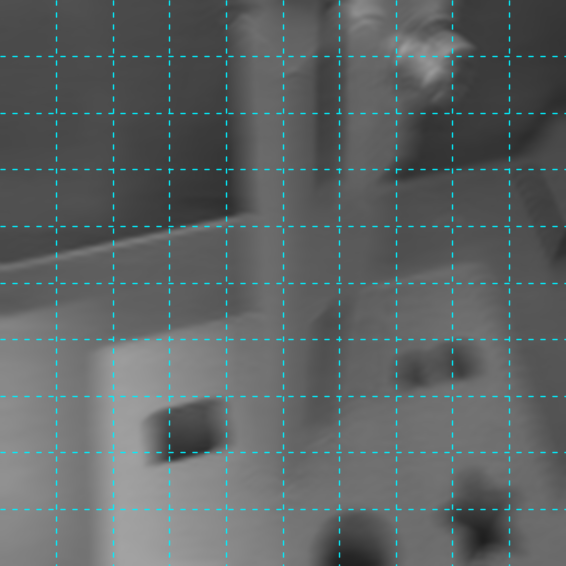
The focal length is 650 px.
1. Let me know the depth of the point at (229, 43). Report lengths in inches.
16.1
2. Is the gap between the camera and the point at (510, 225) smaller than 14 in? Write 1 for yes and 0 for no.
0
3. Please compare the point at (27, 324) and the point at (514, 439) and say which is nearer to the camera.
point at (514, 439)
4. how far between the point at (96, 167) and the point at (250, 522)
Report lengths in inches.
8.5
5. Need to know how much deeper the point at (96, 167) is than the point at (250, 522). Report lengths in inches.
4.4
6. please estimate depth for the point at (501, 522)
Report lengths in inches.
13.2
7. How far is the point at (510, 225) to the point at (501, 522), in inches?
7.5
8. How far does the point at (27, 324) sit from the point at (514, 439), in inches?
12.2
